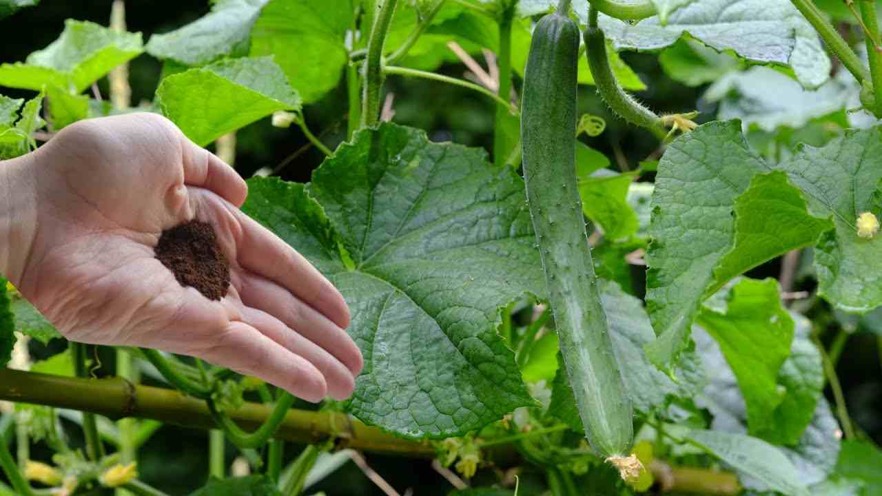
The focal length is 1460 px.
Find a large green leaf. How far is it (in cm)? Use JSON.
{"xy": [415, 272], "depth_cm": 75.6}
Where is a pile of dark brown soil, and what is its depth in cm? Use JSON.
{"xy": [195, 257], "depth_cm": 71.6}
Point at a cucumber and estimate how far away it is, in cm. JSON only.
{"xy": [570, 233], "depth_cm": 67.0}
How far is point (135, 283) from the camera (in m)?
0.666
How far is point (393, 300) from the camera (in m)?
0.747
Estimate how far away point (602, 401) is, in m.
0.619
